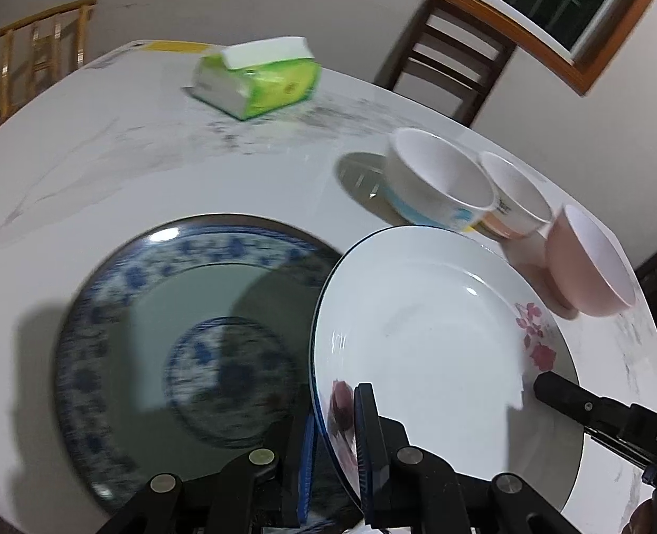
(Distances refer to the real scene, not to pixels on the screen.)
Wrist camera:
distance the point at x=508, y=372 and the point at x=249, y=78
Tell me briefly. About 35.5 centimeters apart.
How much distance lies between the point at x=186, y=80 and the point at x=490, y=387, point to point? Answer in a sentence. My estimate is 49.3 centimeters.
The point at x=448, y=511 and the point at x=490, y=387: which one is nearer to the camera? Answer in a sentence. It looks like the point at x=448, y=511 is nearer.
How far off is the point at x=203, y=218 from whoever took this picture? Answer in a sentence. It's 19.4 centimeters away.
